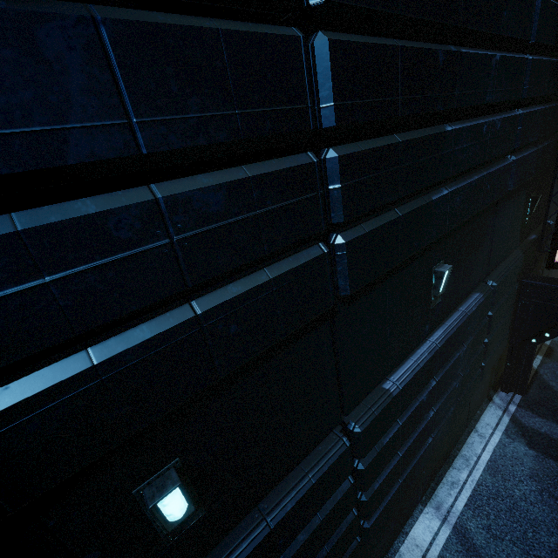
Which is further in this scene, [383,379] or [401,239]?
[383,379]

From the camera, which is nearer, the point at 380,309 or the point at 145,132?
the point at 145,132

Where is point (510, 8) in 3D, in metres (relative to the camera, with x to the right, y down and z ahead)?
(3.72, -4.35, 4.48)

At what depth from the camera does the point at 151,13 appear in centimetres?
169

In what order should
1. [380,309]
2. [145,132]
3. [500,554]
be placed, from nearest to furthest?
[145,132], [380,309], [500,554]

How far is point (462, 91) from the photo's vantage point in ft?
13.5

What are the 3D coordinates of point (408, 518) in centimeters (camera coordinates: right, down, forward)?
(367, 678, 791)

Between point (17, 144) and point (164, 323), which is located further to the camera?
point (164, 323)

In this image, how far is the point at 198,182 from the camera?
2.05m

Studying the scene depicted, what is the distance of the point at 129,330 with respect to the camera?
6.63 feet

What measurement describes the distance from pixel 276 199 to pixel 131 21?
1.43 m

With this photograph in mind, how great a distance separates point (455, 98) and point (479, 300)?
16.4ft

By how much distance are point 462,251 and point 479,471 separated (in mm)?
7558

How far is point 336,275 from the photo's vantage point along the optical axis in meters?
3.38

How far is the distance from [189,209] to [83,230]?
0.67 m

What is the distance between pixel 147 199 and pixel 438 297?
5.83m

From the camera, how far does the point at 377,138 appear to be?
10.8ft

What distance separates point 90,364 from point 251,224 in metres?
1.54

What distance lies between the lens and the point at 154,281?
1.98 meters

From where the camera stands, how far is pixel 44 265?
1.58 meters

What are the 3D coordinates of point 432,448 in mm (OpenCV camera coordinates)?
(3899, 4321, 7109)

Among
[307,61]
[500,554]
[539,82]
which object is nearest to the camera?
[307,61]

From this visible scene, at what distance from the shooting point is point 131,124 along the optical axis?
169cm
